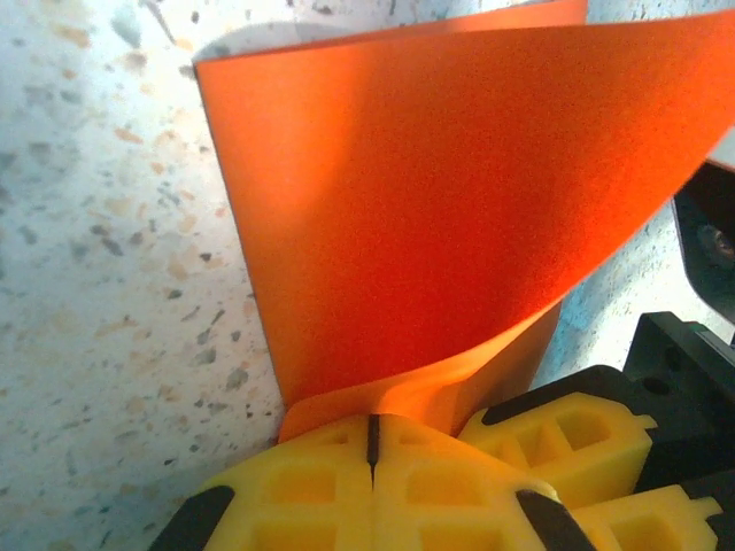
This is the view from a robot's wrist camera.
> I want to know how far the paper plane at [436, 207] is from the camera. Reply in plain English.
0.074 m or so.
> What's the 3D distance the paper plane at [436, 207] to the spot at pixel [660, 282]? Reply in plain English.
~0.203 m
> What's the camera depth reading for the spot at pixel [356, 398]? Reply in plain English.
About 0.084 m from the camera.
